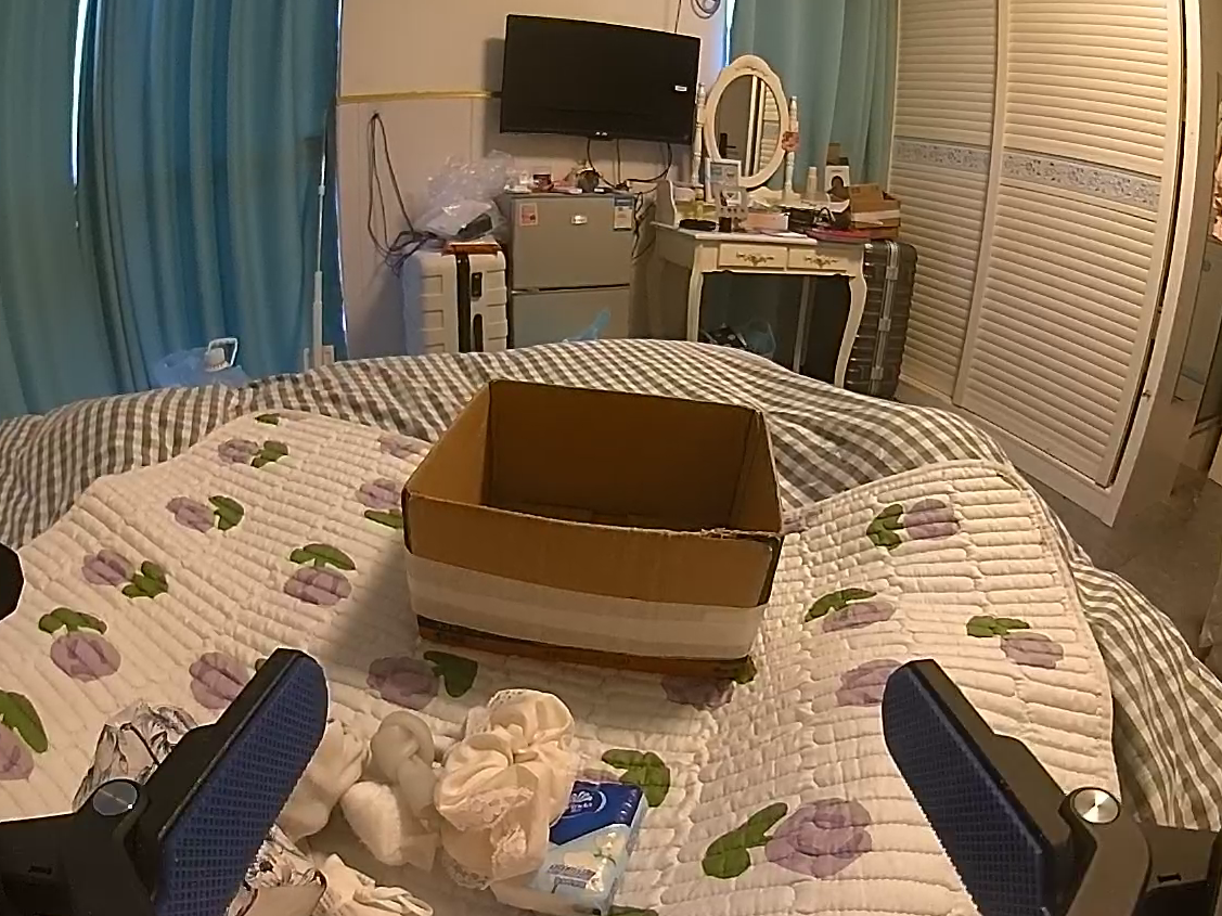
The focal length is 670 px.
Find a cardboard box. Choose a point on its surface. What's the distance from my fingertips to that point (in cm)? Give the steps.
Where the fingertips would meet: at (612, 648), depth ≈ 12.9 cm
Cardboard box: at (647, 566), depth ≈ 36.1 cm
Ahead = object depth - fingertip depth = 36.1 - 12.9 = 23.2 cm
Right of the fingertips ≈ 2.1 cm
Down from the fingertips ≈ 1.9 cm
Total distance = sqrt(ahead^2 + right^2 + down^2) = sqrt(23.2^2 + 2.1^2 + 1.9^2) = 23.4 cm
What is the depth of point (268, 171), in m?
1.91
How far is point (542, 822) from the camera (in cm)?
24.2
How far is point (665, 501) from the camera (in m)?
0.54
